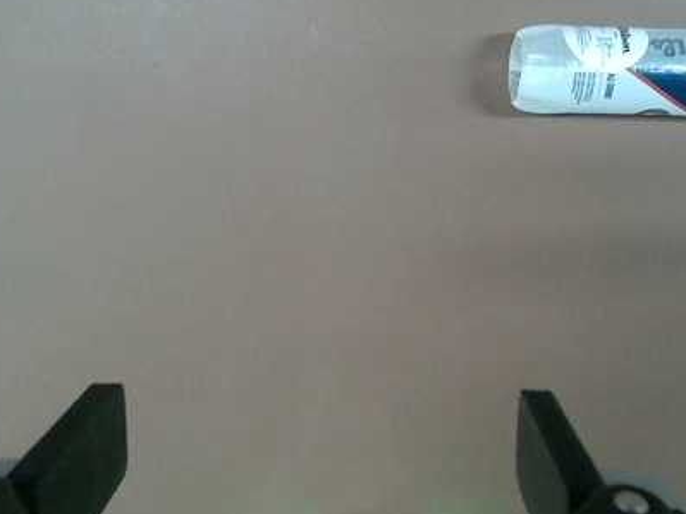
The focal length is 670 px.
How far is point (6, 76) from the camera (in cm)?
63.8
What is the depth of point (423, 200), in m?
0.641
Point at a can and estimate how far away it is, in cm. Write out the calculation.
Pixel: (568, 69)
Edges: (648, 114), (650, 30)
Size in the image = √((650 - 648)² + (114 - 30)²) = 84 px
True size ≈ 6.9 cm
Distance = focal length × true size / size in the image = 670 × 6.9 / 84 = 55.0 cm
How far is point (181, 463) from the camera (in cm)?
70.1
